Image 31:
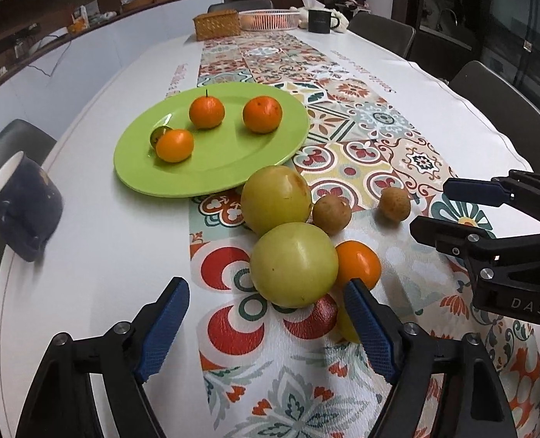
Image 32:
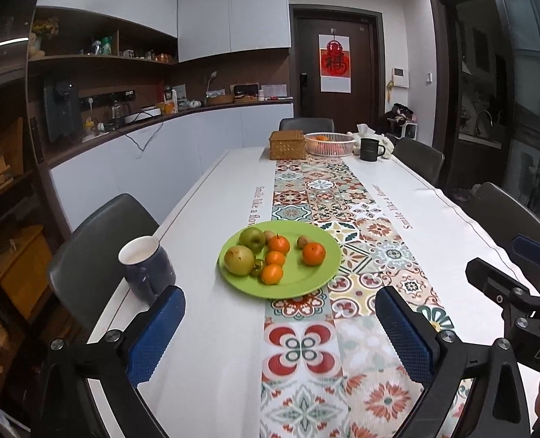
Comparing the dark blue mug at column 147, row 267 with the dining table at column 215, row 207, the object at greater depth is the dining table.
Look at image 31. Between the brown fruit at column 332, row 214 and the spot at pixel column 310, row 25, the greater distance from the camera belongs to the spot at pixel column 310, row 25.
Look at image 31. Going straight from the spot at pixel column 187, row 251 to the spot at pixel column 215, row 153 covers 4 inches.
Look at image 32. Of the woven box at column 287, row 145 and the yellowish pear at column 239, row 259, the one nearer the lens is the yellowish pear.
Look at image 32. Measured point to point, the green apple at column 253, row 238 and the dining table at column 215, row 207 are 10 inches apart.
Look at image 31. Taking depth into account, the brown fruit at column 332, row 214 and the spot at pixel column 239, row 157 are 4 inches apart.
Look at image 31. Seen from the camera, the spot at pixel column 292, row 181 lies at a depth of 6 inches.
